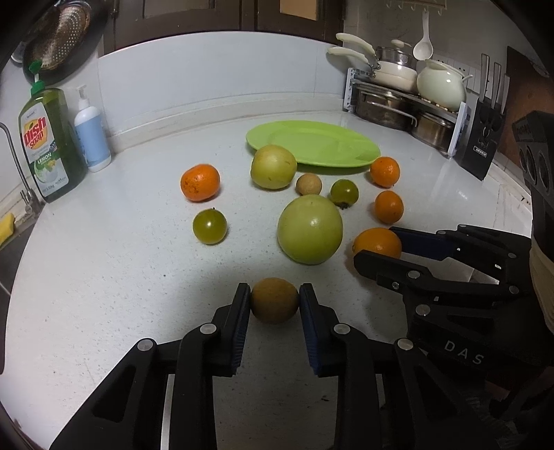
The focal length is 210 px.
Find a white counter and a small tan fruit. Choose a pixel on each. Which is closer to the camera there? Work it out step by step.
White counter: at (103, 294), depth ≈ 12.8 cm
Small tan fruit: at (275, 300), depth ≈ 10.4 cm
Comparison: 10.4 < 12.8
Closer to the camera: small tan fruit
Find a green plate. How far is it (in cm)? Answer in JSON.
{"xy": [313, 143], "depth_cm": 33.3}
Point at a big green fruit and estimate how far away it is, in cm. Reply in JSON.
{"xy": [309, 229], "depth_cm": 13.6}
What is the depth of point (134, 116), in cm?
35.0
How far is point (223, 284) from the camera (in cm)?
14.5
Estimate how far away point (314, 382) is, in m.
0.097
